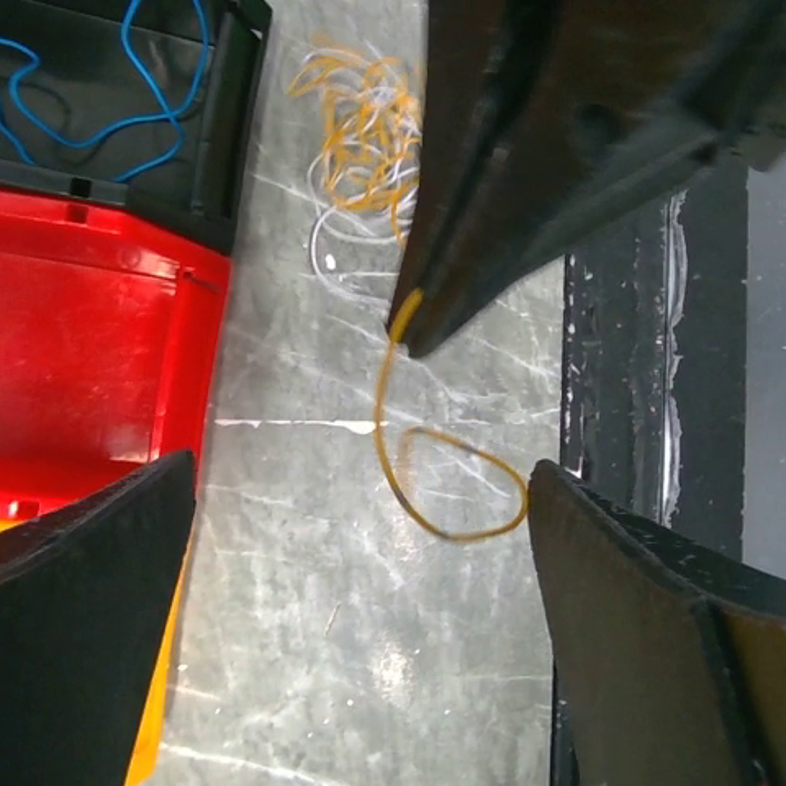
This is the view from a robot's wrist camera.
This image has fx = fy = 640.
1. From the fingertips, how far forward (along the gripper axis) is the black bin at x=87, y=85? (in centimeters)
23.1 cm more.
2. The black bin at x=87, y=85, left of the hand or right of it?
From what I can see, left.
